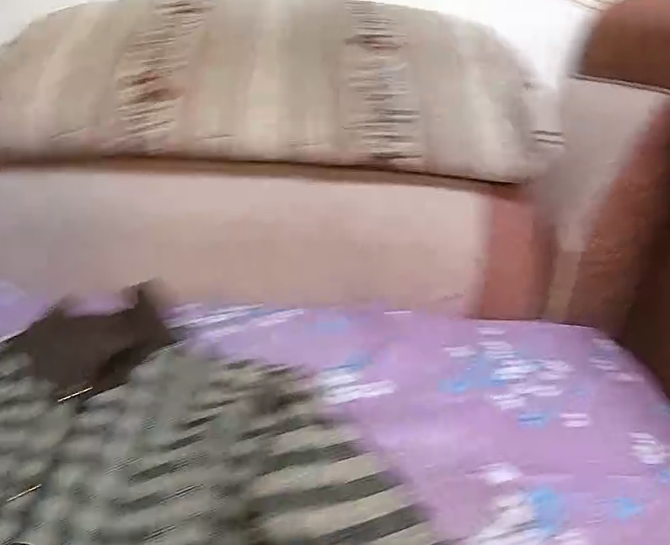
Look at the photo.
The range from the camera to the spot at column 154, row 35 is 62.3 centimetres.
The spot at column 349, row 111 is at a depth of 61.8 centimetres.
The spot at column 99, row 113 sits 55.6 centimetres from the camera.
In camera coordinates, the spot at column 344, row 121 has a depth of 61.4 centimetres.
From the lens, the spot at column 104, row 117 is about 55.7 centimetres away.
